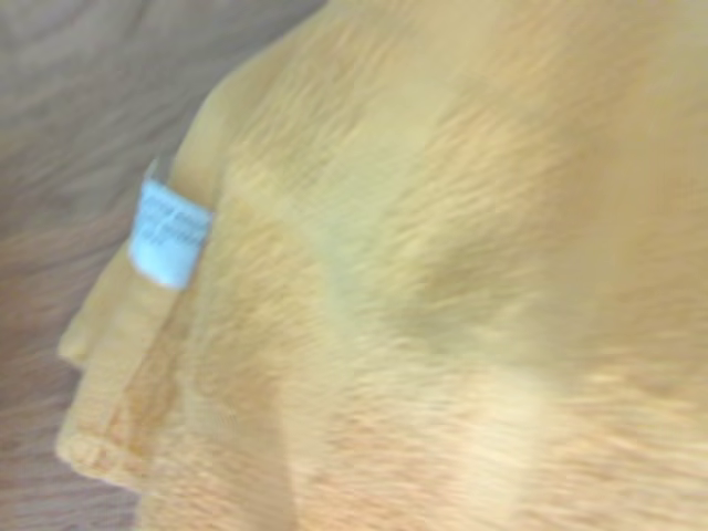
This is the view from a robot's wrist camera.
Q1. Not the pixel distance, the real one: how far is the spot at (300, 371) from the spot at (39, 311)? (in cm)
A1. About 9.9 centimetres.

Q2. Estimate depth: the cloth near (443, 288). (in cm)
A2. About 14.0 centimetres.

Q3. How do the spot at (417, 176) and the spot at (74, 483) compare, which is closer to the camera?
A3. The spot at (417, 176).

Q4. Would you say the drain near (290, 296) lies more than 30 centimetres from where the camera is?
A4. I don't see a drain.

